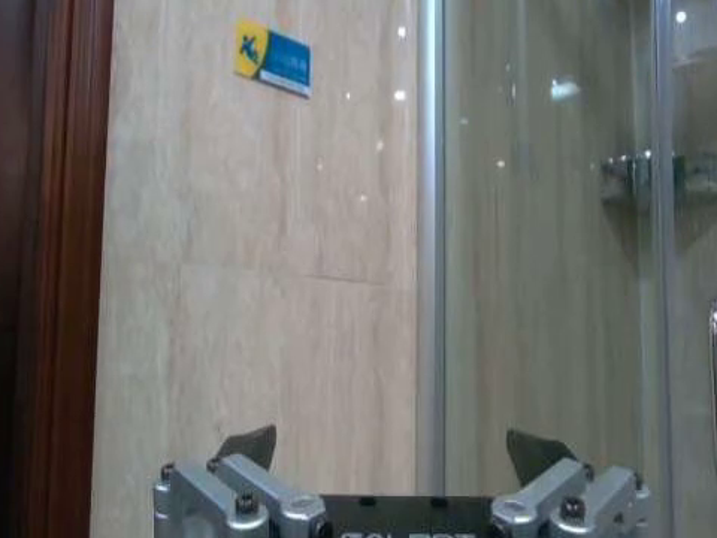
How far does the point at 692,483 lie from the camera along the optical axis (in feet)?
1.70

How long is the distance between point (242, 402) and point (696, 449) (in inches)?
21.41

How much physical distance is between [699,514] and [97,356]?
68.6 cm

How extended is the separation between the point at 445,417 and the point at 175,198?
0.48m

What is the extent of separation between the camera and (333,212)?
75.7 centimetres

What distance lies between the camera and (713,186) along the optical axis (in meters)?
0.54

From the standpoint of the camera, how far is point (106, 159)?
56.8 centimetres

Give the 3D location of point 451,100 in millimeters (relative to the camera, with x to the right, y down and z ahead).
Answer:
(164, -221, 850)

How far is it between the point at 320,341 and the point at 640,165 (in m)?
0.46

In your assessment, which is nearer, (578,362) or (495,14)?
(578,362)

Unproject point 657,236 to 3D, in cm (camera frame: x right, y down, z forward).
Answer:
(35.6, -2.9, 56.6)

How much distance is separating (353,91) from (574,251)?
1.281 ft

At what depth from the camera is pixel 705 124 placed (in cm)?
54.8

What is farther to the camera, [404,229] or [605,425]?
[404,229]

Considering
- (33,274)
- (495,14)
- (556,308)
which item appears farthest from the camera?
(495,14)

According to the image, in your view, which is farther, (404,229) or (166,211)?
(404,229)

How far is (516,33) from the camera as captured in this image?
0.75 metres

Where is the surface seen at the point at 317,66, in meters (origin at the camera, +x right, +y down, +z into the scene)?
(-0.063, -0.238, 0.763)

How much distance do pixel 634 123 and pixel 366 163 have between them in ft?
1.27

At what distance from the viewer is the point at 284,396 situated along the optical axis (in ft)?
2.25

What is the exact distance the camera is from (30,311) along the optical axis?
21.20 inches

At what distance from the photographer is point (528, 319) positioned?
69.2 centimetres

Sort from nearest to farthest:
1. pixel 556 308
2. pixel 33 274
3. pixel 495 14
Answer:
1. pixel 33 274
2. pixel 556 308
3. pixel 495 14
